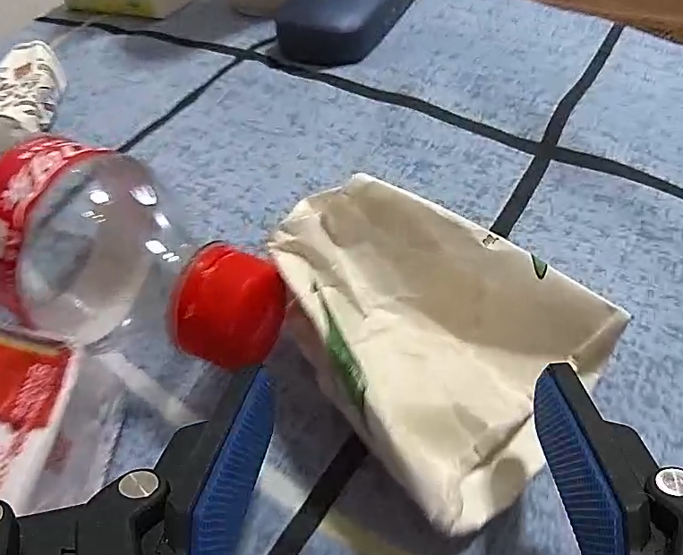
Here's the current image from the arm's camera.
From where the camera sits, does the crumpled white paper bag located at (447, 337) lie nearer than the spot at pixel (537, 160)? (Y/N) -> Y
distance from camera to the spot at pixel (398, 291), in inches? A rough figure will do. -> 6 in
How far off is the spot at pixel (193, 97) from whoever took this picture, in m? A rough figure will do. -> 0.25 m
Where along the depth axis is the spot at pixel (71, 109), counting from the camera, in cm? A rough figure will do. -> 26 cm
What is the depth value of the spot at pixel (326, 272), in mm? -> 140 mm
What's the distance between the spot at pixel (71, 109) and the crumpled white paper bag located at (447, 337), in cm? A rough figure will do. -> 23 cm
